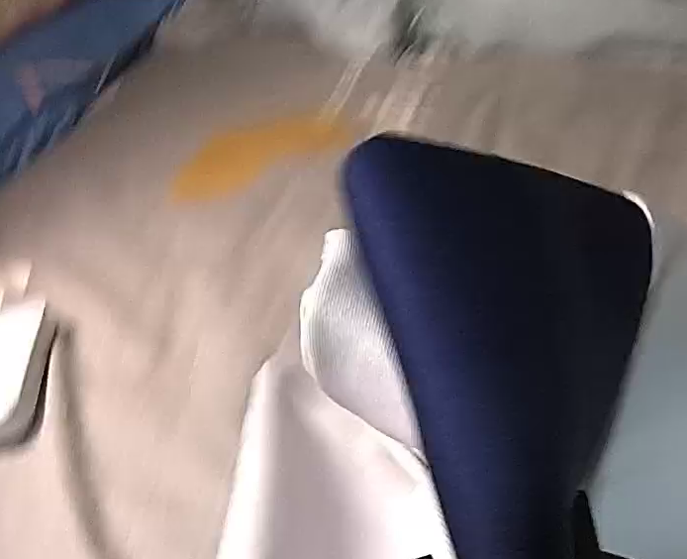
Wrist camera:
Question: depth from camera for the spot at pixel 4,301
Report lengths in metres.
Answer: 0.363 m

Question: In this picture, how far from the camera is the spot at pixel 217,13 in metres?
Answer: 0.698 m

Question: Tell which is farther away: the spot at pixel 365,130 or the spot at pixel 11,378.
Answer: the spot at pixel 365,130

Question: Is the spot at pixel 617,16 or the spot at pixel 124,35 the nearer one?
Answer: the spot at pixel 617,16

Question: How far away from the viewer does the spot at pixel 181,542 sit in metres?
Answer: 0.214 m

Question: So how far is the spot at pixel 124,35 from the spot at pixel 365,130 in metres?
Answer: 0.398 m

